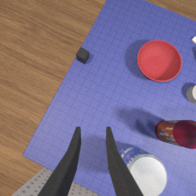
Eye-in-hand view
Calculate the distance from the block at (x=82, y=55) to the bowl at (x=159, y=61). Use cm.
Approx. 22.7 cm

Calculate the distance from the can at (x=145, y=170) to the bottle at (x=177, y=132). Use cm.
Approx. 9.8 cm

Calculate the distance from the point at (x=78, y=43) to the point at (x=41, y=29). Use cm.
Approx. 33.9 cm

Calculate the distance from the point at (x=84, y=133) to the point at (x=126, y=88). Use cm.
Approx. 17.1 cm

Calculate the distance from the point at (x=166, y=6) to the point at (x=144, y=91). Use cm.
Approx. 122.2 cm

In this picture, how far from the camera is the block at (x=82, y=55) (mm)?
Approx. 359 mm

